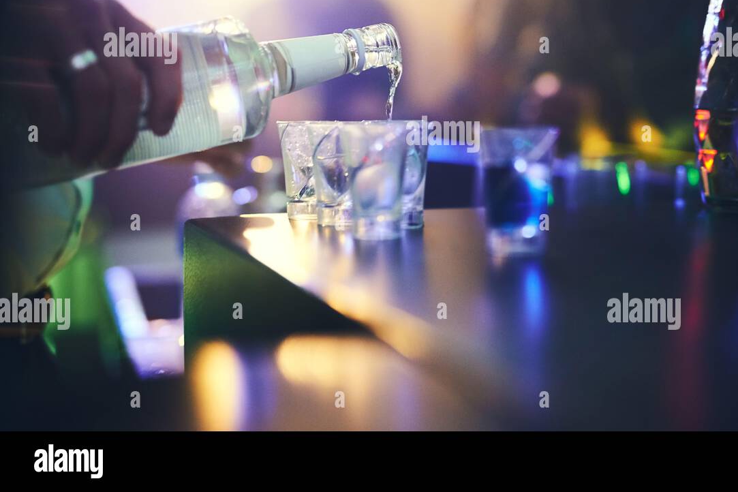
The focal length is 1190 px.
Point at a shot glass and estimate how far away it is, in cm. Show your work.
Pixel: (516, 187)
Endpoints: (514, 253), (518, 128)
Apparent size = sqrt((518 - 514)^2 + (253 - 128)^2) = 125 px
Physical size: about 6.6 cm
Distance from the camera = focal length * physical size / apparent size = 1190 * 6.6 / 125 = 62.8 cm
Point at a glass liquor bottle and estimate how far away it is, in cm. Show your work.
Pixel: (233, 89)
Endpoints: (18, 176), (390, 25)
Apparent size = sqrt((390 - 18)^2 + (176 - 25)^2) = 401 px
Physical size: about 23.2 cm
Distance from the camera = focal length * physical size / apparent size = 1190 * 23.2 / 401 = 68.8 cm
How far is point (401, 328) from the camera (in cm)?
49.8
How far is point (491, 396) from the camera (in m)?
0.46
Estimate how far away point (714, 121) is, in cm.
72.1
